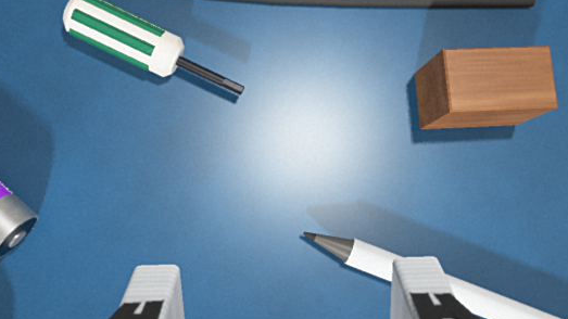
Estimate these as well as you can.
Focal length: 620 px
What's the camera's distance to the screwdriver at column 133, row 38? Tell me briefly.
Measured from the camera, the screwdriver at column 133, row 38 is 28.0 centimetres away.

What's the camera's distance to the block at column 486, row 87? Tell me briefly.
Measured from the camera, the block at column 486, row 87 is 27.8 centimetres away.

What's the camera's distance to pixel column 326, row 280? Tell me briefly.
Measured from the camera, pixel column 326, row 280 is 29.6 centimetres away.

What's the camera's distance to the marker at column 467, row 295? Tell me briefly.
Measured from the camera, the marker at column 467, row 295 is 29.1 centimetres away.

